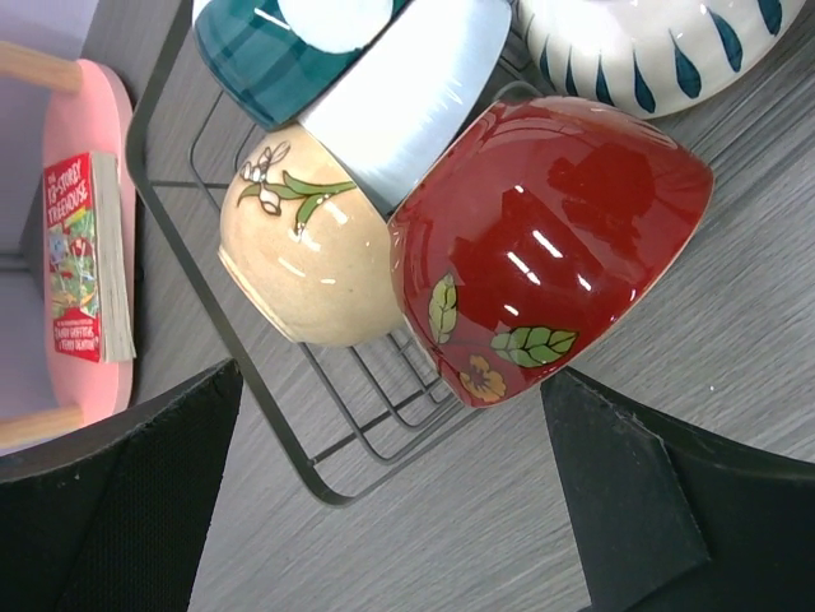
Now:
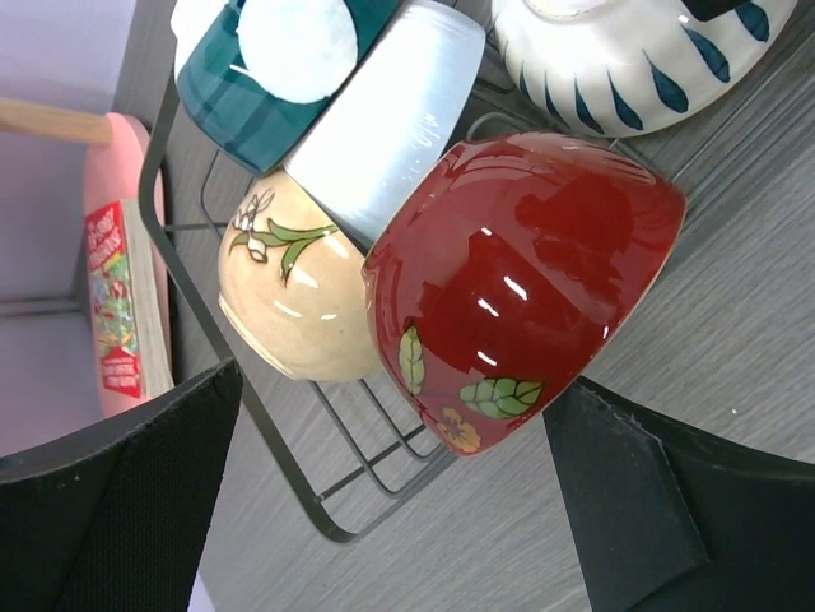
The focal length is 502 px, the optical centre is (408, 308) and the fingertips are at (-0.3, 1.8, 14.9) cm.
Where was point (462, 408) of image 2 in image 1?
[492, 356]
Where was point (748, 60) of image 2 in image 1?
[758, 52]
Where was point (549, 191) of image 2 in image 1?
[578, 152]
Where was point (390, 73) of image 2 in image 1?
[423, 31]
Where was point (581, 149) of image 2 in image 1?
[607, 112]
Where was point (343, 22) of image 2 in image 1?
out of view
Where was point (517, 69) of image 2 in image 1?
[540, 43]
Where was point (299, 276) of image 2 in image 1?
[314, 230]
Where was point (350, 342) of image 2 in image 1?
[357, 303]
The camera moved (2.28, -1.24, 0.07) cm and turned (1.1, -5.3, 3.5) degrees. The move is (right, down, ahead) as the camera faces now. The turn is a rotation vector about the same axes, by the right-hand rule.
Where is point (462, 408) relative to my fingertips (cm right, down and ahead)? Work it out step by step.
Same point in image 1: (492, 356)
Lens distortion: small
Without the rotation = (492, 356) rotated by (-1.1, 5.3, -3.5) degrees = (544, 360)
Disparity in x = 544 - 462 = 82 px
Pixels from centre = 544 - 408 = 136 px
Depth = (focal length · move right - pixels from centre · move ahead) / disparity = (502 · 2.28 - 136 · 0.07) / 82 = (1144.56 - 9.52) / 82 = 1135.04 / 82 = 13.8 cm
Right of the camera = (x - centre x) · depth / focal length = (462 - 408) · 13.8 / 502 = 1.5 cm
Down from the camera = (y - centre y) · depth / focal length = (408 - 308) · 13.8 / 502 = 2.7 cm
From the fingertips = (right, down, depth) - fingertips = (1.5, 2.7, 13.8) - (-0.3, 1.8, 14.9) = (1.8, 0.9, -1.1) cm
Between the fingers? yes
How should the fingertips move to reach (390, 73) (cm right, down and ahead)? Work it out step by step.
Same point in image 1: (423, 31)
Lens distortion: small
Without the rotation = (423, 31) rotated by (-1.1, 5.3, -3.5) degrees = (453, 40)
Disparity in x = 453 - 390 = 63 px
Pixels from centre = 453 - 408 = 45 px
Depth = (focal length · move right - pixels from centre · move ahead) / disparity = (502 · 2.28 - 45 · 0.07) / 63 = (1144.56 - 3.15) / 63 = 1141.41 / 63 = 18.1 cm
Right of the camera = (x - centre x) · depth / focal length = (390 - 408) · 18.1 / 502 = -0.6 cm
Down from the camera = (y - centre y) · depth / focal length = (73 - 308) · 18.1 / 502 = -8.5 cm
From the fingertips = (right, down, depth) - fingertips = (-0.6, -8.5, 18.1) - (-0.3, 1.8, 14.9) = (-0.3, -10.3, 3.2) cm
Between the fingers? no
